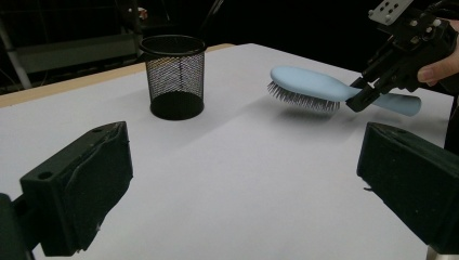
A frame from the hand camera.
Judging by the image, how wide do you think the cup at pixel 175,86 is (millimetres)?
74 mm.
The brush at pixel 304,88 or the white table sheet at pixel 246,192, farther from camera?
The brush.
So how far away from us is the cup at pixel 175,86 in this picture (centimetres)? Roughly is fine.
31 cm.
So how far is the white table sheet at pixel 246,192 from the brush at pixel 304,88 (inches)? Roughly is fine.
7 in.
